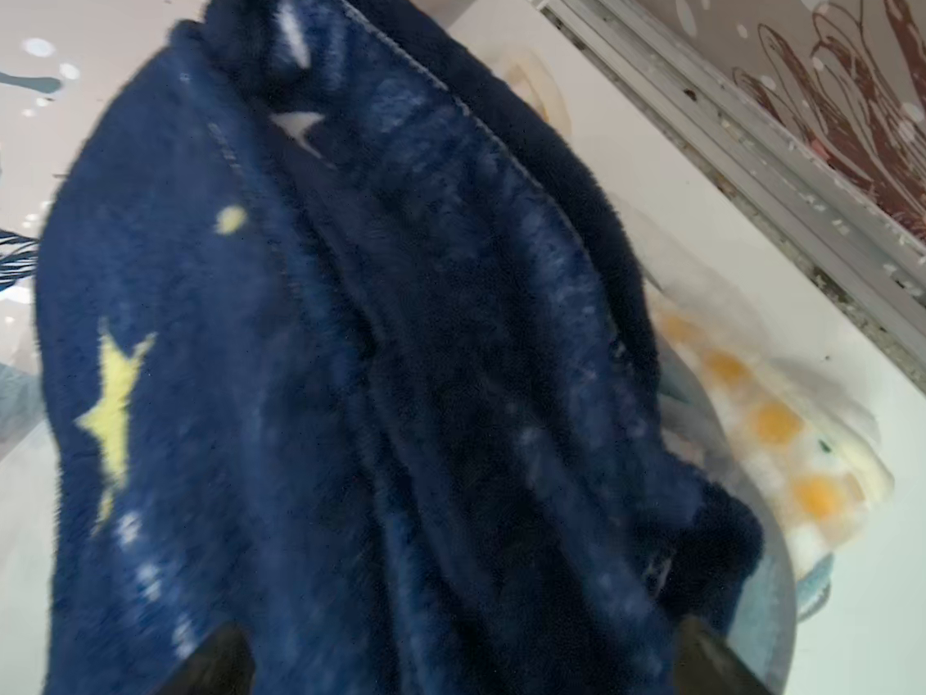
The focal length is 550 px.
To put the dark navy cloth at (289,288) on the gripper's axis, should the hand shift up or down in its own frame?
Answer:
up
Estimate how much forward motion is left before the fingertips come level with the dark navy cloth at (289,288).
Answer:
0.096 m
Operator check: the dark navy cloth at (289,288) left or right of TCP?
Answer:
left
